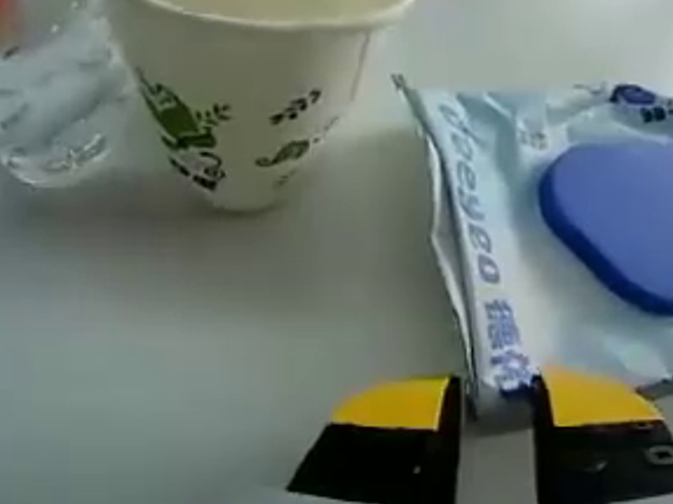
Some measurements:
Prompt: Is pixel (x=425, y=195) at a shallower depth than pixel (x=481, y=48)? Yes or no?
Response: yes

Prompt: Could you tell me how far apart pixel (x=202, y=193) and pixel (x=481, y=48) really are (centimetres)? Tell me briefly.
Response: About 12.9 cm, straight-line.

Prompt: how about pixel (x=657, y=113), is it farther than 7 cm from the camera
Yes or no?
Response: yes

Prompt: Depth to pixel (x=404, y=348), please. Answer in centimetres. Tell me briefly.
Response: Approximately 13.6 cm.

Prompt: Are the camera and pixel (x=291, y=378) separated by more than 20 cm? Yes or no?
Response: no

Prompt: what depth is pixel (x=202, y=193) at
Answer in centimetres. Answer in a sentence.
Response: The camera is 13.5 cm from pixel (x=202, y=193).

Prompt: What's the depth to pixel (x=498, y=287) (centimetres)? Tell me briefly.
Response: Roughly 13.3 cm.

